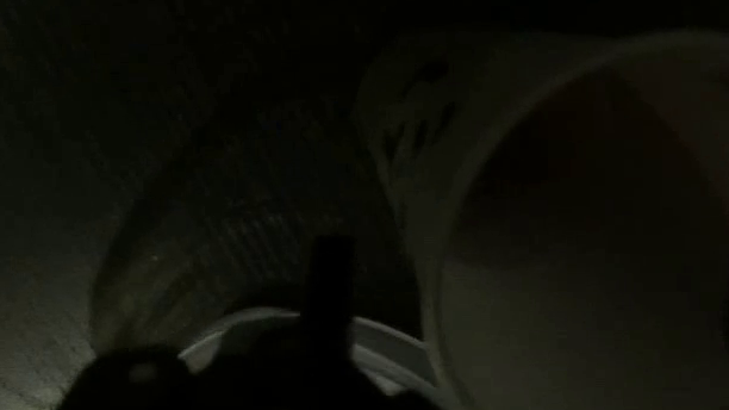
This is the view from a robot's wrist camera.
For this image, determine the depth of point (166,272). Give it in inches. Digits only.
13.3
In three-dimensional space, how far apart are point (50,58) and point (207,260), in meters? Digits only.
0.094
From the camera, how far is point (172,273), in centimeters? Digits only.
33.9
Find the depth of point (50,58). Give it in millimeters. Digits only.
305
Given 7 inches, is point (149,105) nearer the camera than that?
Nope
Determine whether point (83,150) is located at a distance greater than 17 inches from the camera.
Nope
